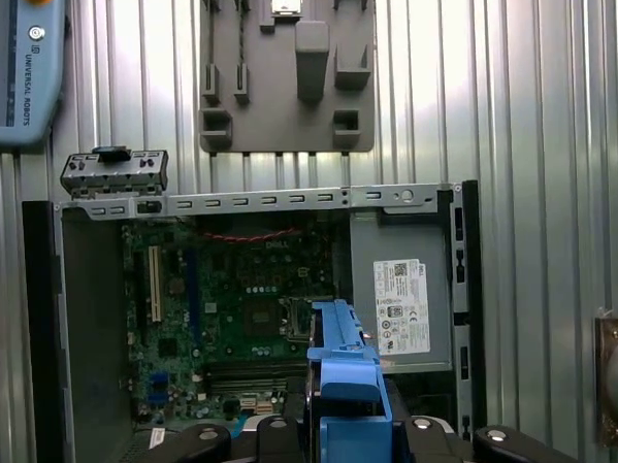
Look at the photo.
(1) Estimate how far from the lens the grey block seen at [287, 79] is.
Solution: around 485 millimetres
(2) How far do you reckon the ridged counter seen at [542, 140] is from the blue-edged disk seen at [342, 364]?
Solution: around 483 millimetres
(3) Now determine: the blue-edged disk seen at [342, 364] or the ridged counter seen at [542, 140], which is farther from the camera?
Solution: the ridged counter
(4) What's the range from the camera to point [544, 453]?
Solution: around 95 millimetres
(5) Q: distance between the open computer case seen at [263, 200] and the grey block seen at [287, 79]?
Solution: around 229 millimetres
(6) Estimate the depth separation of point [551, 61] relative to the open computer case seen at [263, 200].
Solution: around 178 millimetres
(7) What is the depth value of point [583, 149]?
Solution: around 493 millimetres
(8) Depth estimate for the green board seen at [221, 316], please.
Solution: around 471 millimetres
